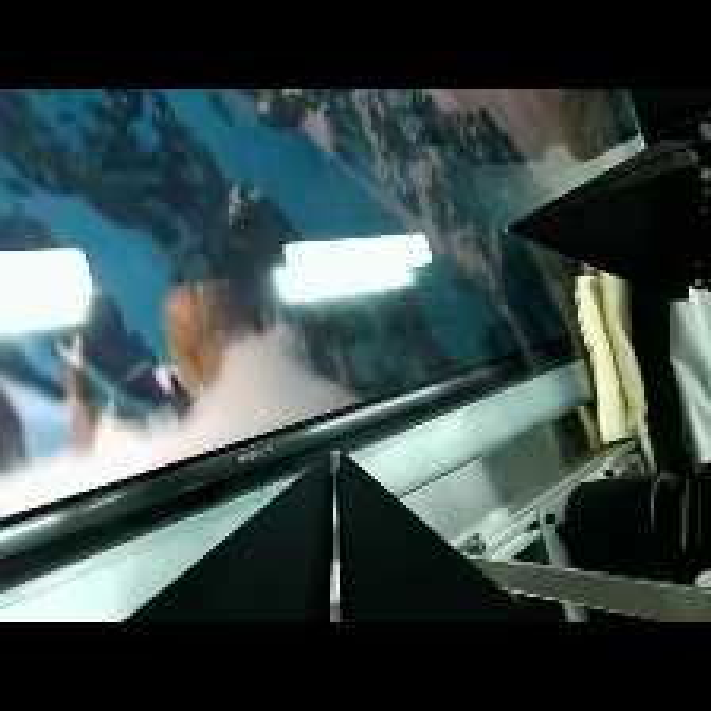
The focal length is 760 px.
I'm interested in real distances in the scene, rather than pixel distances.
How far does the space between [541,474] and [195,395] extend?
1.112 ft

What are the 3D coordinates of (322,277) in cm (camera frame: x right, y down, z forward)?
(-0.6, -5.8, 49.2)

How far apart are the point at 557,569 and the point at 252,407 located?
19.2 cm

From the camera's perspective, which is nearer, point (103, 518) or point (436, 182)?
point (103, 518)

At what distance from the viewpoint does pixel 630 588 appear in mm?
380

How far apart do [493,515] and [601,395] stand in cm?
26.3

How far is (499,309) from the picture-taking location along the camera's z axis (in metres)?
0.652

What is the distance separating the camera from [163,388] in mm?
391

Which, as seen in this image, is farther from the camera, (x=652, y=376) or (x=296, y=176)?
(x=652, y=376)

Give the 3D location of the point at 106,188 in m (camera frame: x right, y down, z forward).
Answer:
(-0.115, -0.091, 0.387)

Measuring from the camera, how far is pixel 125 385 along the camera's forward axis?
1.226 feet

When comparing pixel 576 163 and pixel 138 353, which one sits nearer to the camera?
pixel 138 353

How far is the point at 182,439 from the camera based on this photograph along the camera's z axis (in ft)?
1.287

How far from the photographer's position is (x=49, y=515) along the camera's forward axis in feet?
1.092

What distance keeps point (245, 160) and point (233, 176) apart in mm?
18

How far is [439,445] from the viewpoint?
543 mm

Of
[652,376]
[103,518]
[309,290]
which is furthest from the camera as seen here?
[652,376]

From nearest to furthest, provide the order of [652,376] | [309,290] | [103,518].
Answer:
1. [103,518]
2. [309,290]
3. [652,376]

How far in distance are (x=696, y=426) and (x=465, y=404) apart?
0.307m

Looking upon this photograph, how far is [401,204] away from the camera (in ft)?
1.882

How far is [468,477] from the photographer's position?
554 millimetres

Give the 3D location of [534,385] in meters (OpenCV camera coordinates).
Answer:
(0.178, 0.016, 0.668)

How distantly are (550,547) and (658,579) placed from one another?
0.259 feet
